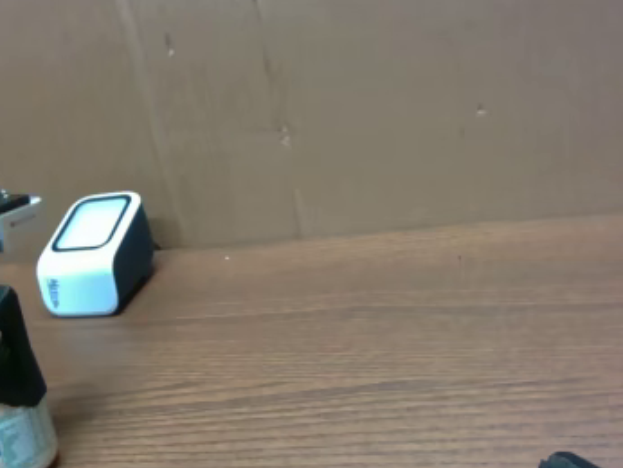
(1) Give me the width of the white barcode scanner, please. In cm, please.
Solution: 12 centimetres.
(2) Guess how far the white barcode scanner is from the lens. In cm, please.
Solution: 56 centimetres.
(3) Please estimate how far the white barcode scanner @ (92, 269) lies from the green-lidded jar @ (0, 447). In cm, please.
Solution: 23 centimetres.
